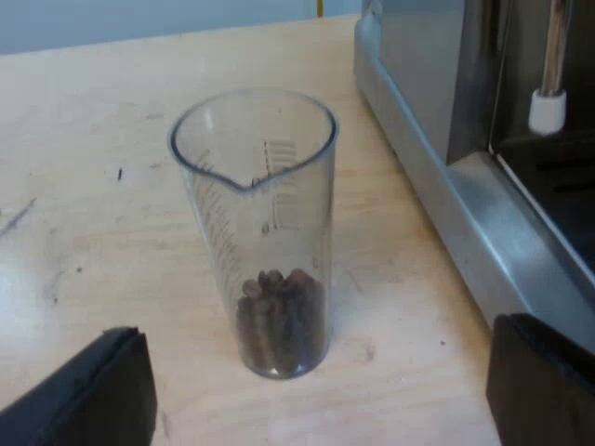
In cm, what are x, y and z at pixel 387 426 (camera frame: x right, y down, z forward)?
(3.2, 7.4, 22.1)

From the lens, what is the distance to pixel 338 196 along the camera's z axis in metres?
0.33

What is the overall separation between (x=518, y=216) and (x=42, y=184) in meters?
0.28

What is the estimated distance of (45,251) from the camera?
0.30 meters

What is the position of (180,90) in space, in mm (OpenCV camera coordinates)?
(-94, -111, 427)

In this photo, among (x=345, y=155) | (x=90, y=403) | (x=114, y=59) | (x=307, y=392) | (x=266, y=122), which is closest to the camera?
(x=90, y=403)

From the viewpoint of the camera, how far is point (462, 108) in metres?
0.24

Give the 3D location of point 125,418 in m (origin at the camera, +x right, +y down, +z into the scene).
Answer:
(-0.033, 0.033, 0.104)

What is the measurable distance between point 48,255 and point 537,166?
24.6cm

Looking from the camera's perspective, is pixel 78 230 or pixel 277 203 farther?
pixel 78 230

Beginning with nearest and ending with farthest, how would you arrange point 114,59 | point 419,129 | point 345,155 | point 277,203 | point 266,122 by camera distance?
1. point 277,203
2. point 266,122
3. point 419,129
4. point 345,155
5. point 114,59

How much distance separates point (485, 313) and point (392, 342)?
4.2cm

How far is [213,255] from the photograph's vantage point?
194 mm

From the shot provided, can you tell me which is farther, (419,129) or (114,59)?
(114,59)

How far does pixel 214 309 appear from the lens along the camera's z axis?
0.880ft

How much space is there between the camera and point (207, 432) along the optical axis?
8.78 inches

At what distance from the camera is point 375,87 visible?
0.35 m

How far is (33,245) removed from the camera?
1.009ft

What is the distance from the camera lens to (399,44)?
0.30 meters

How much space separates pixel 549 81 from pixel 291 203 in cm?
11.4

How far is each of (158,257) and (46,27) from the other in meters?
0.76

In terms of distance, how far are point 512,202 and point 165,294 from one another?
0.17 m

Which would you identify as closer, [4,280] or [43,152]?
[4,280]
